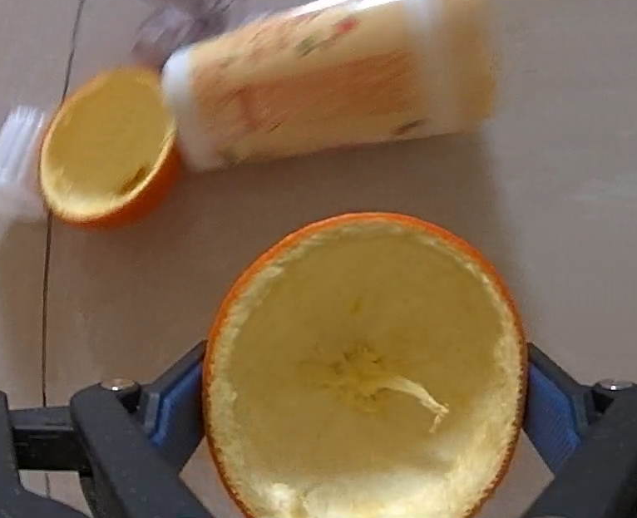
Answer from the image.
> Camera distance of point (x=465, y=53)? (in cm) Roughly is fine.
24 cm
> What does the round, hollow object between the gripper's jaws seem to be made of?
Orange peel
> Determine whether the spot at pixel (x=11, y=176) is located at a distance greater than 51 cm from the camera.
no
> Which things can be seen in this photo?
Two hollowed-out orange halves, a blurry cylindrical package with white ends, some clear plastic-looking items, a tiled surface and the gripper's black and blue jaws.
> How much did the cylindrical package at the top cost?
Can't tell from the photo
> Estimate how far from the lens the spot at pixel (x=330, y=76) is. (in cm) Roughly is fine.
24 cm
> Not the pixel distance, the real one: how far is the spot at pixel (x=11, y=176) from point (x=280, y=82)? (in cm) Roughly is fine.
14 cm
